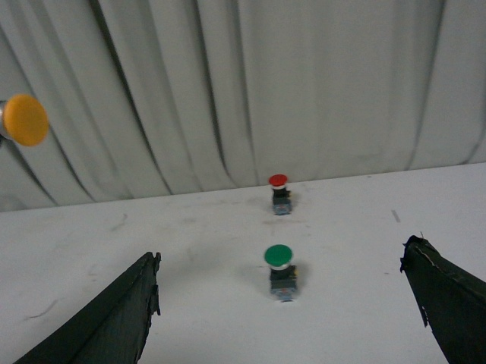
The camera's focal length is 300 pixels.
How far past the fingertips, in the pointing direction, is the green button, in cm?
About 22.6 cm along the axis.

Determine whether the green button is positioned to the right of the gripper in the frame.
Yes.

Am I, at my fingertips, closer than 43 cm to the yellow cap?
Yes.

